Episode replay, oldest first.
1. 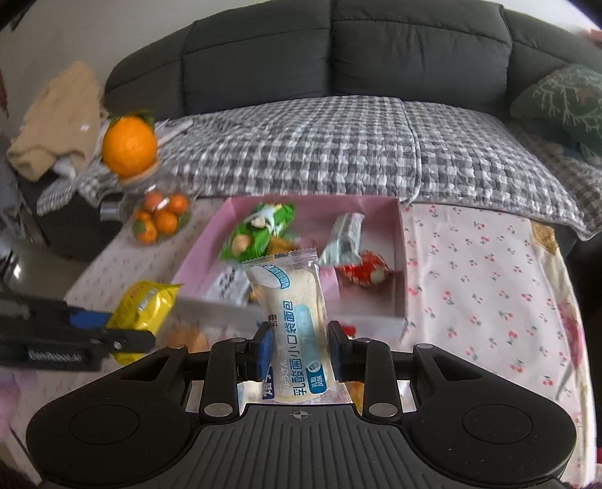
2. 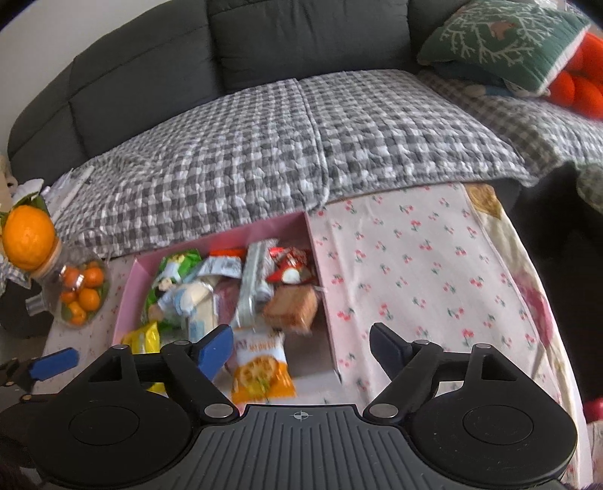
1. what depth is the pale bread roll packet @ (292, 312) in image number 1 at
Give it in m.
~0.13 meters
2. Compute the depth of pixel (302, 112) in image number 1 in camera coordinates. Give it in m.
~0.65 meters
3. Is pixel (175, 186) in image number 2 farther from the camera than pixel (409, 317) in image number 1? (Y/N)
Y
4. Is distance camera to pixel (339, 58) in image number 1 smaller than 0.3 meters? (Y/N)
N
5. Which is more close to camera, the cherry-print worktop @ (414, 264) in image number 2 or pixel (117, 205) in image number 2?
The cherry-print worktop @ (414, 264) in image number 2
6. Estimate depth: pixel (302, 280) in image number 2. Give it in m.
~0.28 meters
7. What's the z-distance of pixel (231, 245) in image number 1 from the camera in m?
~0.34 meters
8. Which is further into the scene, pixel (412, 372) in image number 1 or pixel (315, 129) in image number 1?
Pixel (315, 129) in image number 1
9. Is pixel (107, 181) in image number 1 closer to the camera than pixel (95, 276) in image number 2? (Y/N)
N
